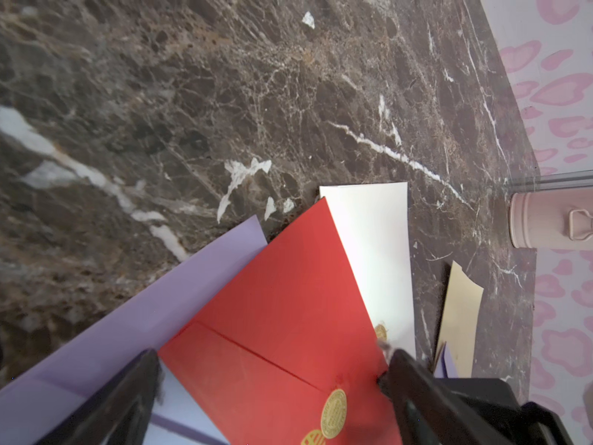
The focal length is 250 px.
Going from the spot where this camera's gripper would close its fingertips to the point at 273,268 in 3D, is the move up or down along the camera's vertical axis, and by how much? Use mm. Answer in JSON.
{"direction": "up", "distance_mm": 27}

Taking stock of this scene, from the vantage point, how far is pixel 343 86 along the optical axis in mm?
172

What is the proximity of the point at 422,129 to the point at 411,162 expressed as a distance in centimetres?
3.9

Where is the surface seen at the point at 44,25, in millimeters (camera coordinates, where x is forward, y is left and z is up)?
(72, 82, 60)

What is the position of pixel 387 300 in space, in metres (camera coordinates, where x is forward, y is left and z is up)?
(0.206, -0.071, -0.058)

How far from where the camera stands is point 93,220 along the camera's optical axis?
0.08 metres

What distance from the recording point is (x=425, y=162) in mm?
254

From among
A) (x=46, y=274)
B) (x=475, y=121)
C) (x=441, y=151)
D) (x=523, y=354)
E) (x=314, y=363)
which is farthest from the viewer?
(x=523, y=354)

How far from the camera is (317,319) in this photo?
151 millimetres

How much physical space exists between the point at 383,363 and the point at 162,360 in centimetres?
16.4

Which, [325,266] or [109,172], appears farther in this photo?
[325,266]

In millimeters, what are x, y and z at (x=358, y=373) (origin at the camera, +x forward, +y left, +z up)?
(177, -41, -98)

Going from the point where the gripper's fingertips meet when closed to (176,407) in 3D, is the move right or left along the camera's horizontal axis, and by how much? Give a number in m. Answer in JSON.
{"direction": "left", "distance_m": 0.040}

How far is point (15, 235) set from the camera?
6.8 cm

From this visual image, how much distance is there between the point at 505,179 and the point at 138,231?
1.789 ft

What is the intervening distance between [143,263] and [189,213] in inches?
1.01

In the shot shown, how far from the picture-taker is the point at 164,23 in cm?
9.6

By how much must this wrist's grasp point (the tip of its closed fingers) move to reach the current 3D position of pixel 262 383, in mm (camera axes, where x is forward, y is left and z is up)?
(31, 8, -26)

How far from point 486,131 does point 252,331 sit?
42.8cm

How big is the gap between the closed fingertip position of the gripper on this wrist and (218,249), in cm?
4.9

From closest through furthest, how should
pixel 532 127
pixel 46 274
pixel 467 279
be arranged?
1. pixel 46 274
2. pixel 467 279
3. pixel 532 127

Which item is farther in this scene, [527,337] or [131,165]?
[527,337]

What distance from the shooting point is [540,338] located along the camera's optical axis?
2.092ft

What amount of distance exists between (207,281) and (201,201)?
0.110ft

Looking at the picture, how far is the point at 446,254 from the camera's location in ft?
0.94

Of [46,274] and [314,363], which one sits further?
[314,363]

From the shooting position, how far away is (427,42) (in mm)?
259
